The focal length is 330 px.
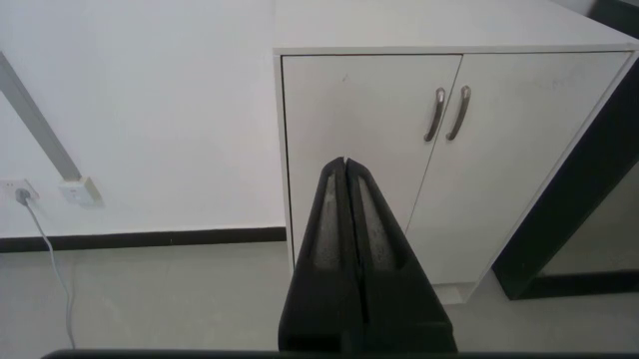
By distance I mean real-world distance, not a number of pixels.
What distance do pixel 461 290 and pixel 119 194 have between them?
0.92 m

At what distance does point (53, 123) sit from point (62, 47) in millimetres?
180

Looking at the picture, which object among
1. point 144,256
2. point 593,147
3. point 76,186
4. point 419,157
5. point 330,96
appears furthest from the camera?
point 144,256

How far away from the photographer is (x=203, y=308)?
848 mm

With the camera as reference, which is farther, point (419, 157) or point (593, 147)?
point (593, 147)

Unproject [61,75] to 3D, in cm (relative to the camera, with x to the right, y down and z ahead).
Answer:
(-48.4, -20.4, 61.3)

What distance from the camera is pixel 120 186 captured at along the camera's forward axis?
0.81 metres

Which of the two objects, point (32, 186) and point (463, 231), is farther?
point (32, 186)

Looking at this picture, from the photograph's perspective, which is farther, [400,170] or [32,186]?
[32,186]

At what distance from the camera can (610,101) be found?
576mm

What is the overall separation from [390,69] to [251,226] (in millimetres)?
673

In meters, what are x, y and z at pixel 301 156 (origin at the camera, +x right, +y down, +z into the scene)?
(-0.024, -0.038, 0.464)

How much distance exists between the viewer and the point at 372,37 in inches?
15.26

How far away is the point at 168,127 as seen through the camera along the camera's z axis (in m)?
0.70

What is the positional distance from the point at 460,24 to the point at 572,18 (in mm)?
186

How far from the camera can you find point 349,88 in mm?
402

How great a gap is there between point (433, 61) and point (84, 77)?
0.63 meters

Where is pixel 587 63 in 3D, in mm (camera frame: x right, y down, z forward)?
(344, -153, 414)

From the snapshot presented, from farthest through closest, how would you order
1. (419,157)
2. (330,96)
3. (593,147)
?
(593,147) > (419,157) > (330,96)

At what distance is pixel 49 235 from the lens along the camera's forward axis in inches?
35.84

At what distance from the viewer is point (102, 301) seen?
85.6cm

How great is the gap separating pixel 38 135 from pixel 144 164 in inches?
8.02

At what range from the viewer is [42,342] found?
791 millimetres
